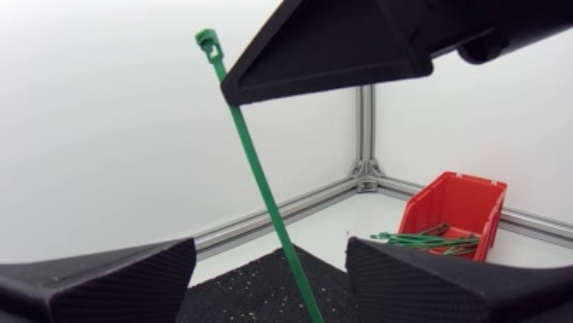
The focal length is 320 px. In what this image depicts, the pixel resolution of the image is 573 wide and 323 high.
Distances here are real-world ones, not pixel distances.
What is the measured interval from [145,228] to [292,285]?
28.3 cm

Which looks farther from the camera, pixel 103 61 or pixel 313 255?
pixel 313 255

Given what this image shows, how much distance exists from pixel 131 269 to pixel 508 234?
0.74 meters

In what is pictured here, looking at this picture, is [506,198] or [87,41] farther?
[506,198]

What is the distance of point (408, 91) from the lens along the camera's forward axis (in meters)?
0.76

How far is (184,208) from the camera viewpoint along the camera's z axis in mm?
589

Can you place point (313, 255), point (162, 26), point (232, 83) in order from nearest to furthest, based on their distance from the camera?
point (232, 83)
point (162, 26)
point (313, 255)

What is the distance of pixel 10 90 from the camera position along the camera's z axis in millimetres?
348

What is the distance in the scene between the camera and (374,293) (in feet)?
0.29

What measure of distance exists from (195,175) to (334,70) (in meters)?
0.53

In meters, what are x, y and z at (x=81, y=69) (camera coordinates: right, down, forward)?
(-0.323, -0.147, 0.422)

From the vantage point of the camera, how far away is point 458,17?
62 millimetres

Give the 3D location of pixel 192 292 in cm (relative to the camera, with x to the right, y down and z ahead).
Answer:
(-14.4, 20.5, 45.9)

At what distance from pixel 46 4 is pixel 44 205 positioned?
0.32 m

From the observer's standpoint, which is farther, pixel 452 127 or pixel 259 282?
pixel 452 127

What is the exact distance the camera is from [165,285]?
0.09 metres

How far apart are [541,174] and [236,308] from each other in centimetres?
65.5

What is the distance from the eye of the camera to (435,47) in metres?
0.07

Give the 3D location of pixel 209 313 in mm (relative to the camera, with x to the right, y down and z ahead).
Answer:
(-107, 218, 415)

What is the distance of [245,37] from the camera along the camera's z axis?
61.1 cm

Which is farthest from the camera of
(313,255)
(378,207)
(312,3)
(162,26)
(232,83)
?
(378,207)

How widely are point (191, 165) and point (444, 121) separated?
57.9cm

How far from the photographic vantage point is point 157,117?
52.6 cm
